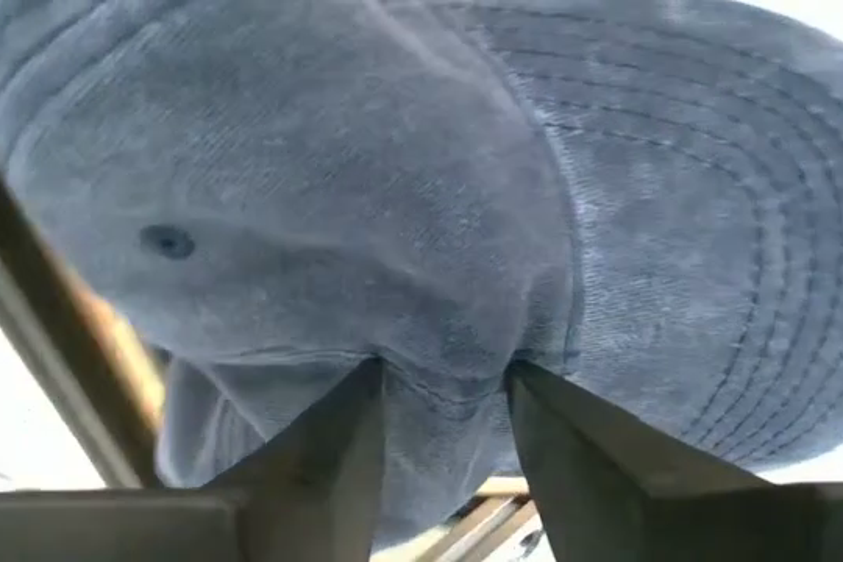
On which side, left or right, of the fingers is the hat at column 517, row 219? I'm going with right.
